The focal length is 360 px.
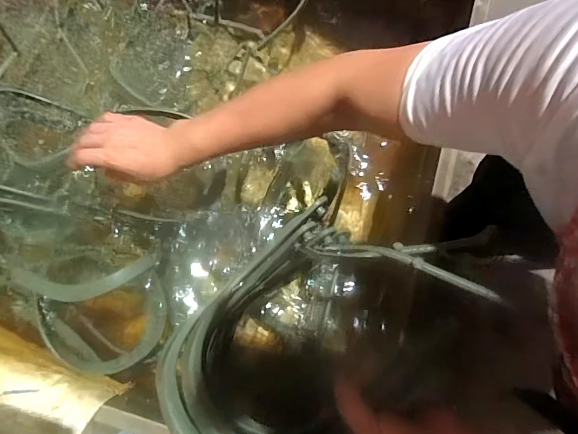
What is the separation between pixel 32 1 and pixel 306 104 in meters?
0.549

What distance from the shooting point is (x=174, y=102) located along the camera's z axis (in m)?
0.559

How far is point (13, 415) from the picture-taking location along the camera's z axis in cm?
36.7

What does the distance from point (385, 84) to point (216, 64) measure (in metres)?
0.362

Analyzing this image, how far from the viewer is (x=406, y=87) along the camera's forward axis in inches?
11.29

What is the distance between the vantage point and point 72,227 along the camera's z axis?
53.9 cm

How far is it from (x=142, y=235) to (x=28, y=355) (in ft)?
0.717

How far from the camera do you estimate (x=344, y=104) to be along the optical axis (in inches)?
13.72

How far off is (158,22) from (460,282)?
58.8 centimetres

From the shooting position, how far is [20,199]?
495 millimetres

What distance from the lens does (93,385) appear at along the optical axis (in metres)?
0.428

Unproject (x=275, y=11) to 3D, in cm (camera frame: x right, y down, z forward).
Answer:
(-2.9, -38.4, 69.5)

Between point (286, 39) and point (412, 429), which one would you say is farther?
point (286, 39)

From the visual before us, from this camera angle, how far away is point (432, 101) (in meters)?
0.267

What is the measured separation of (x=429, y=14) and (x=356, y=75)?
52.8cm

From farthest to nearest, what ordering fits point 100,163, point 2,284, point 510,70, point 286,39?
point 286,39
point 2,284
point 100,163
point 510,70

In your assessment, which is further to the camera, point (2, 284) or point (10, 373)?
point (2, 284)

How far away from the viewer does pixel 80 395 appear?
404mm

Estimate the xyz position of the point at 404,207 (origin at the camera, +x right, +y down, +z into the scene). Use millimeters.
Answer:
(177, -14, 580)

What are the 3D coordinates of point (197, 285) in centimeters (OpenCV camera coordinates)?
(-13.3, 9.9, 50.4)

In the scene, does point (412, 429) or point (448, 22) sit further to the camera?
point (448, 22)

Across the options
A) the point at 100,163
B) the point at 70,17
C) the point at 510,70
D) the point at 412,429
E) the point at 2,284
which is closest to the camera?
the point at 510,70

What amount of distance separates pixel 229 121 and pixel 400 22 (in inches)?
21.73
